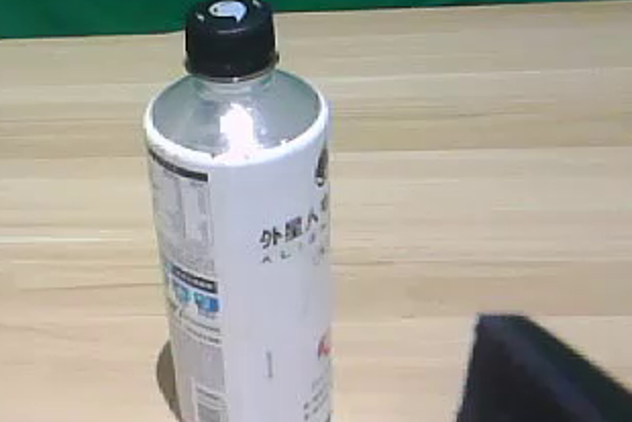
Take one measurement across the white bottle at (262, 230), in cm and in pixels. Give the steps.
Physical span ~ 6.2 cm
Endpoints: (156, 232), (330, 230)
Apparent span = sqrt((330 - 156)**2 + (232 - 230)**2) = 174 px
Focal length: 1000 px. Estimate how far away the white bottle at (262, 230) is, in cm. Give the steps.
Depth = focal length * physical span / apparent span = 1000 * 6.2 / 174 = 35.6 cm
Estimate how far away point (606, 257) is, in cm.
49.7
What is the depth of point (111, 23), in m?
0.76
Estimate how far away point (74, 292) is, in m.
0.51
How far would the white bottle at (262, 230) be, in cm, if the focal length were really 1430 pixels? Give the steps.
Depth = focal length * physical span / apparent span = 1430 * 6.2 / 174 = 51.0 cm
